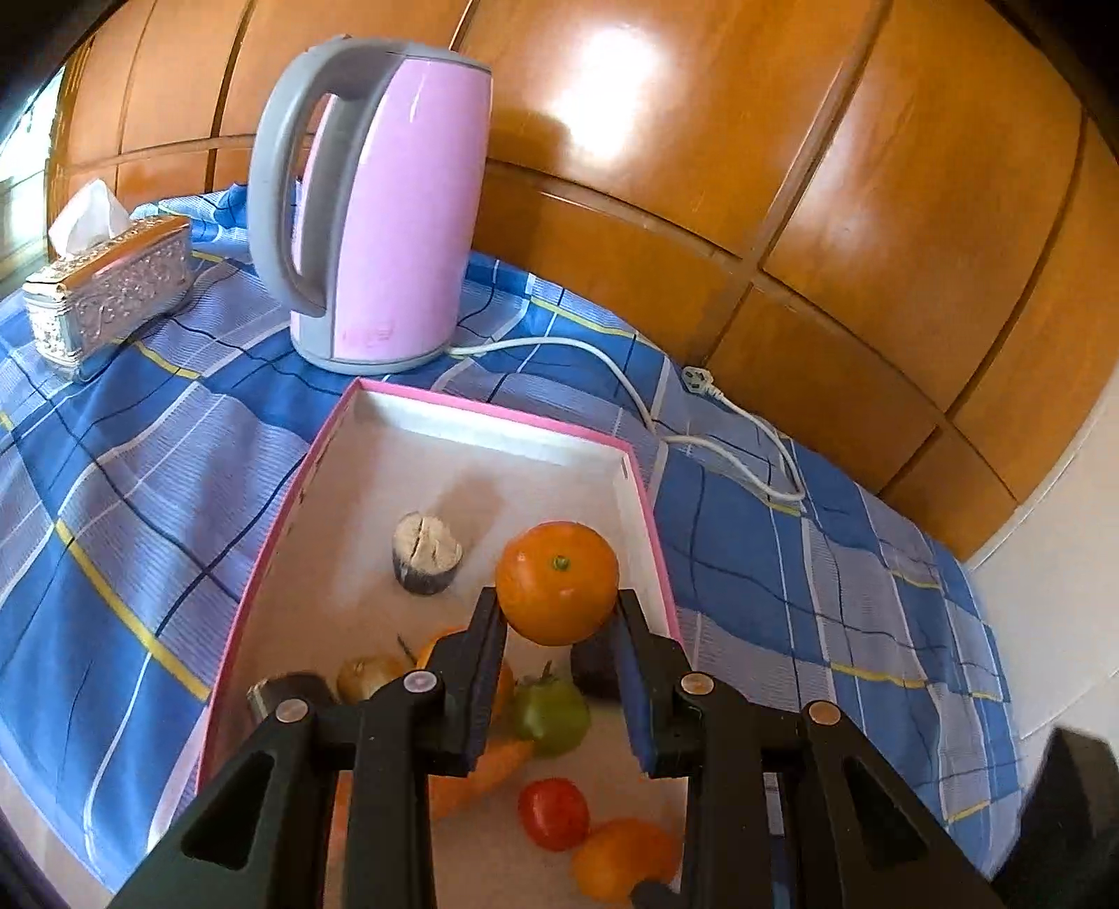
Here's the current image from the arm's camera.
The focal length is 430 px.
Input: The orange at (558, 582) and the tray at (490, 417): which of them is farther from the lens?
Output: the tray
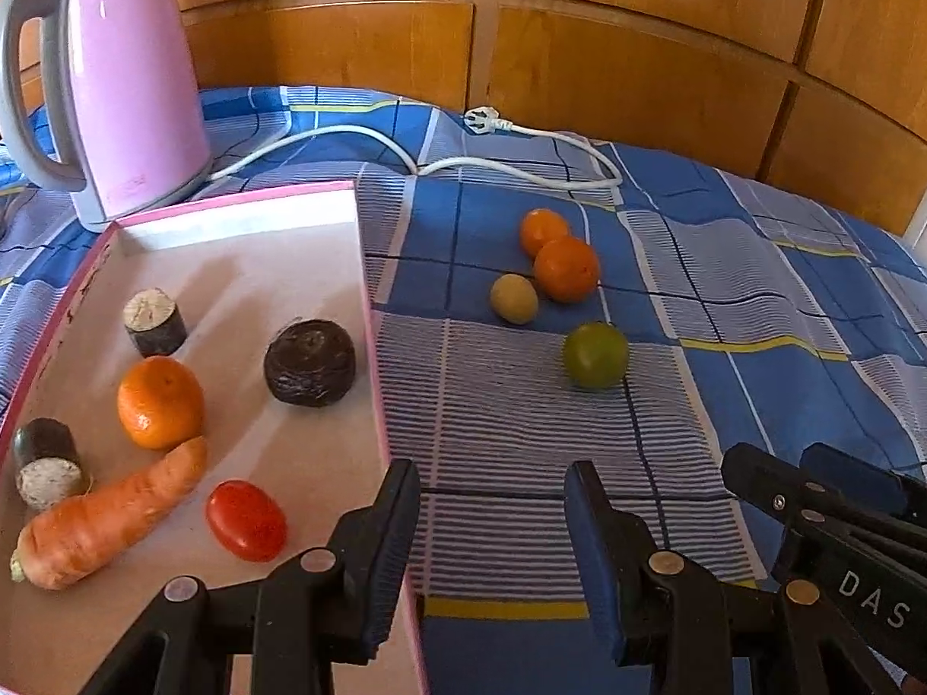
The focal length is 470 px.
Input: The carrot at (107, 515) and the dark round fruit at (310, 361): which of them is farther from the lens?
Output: the dark round fruit
